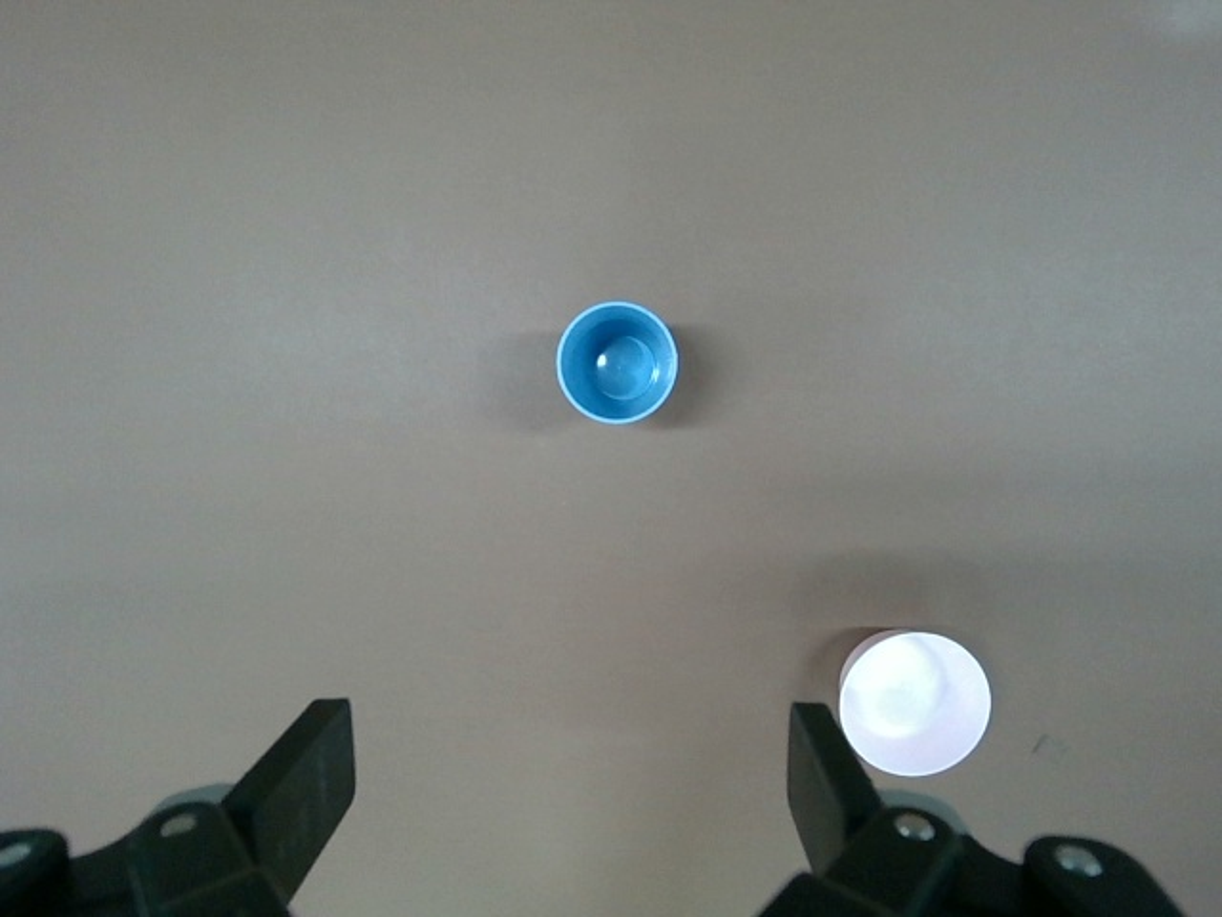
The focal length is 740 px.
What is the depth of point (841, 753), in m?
0.127
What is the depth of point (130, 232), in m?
0.609
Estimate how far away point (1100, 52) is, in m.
0.569
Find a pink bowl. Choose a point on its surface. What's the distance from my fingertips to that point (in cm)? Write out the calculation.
Where the fingertips would meet: at (570, 746), depth ≈ 16.4 cm
Pink bowl: at (915, 700), depth ≈ 60.6 cm
Ahead = object depth - fingertip depth = 60.6 - 16.4 = 44.2 cm
Right of the fingertips ≈ 25.6 cm
Down from the fingertips ≈ 13.0 cm
Distance = √(ahead² + right² + down²) = √(44.2² + 25.6² + 13.0²) = 52.7 cm
